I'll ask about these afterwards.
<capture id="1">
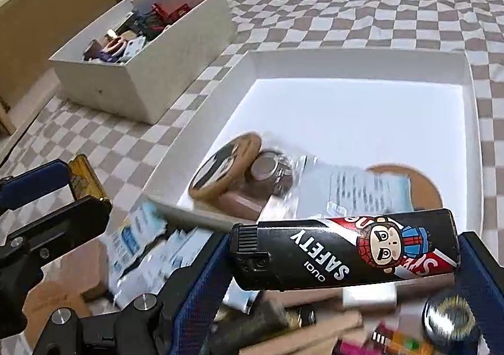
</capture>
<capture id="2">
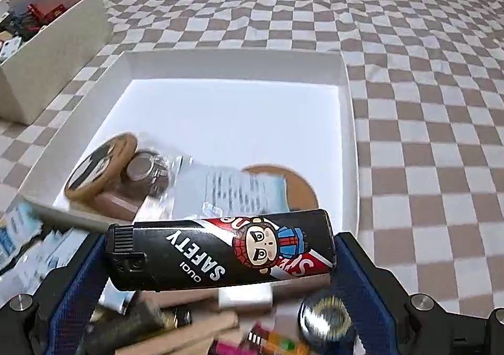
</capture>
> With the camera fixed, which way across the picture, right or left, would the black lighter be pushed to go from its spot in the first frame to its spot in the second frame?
left
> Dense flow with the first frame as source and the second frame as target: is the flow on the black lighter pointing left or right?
left
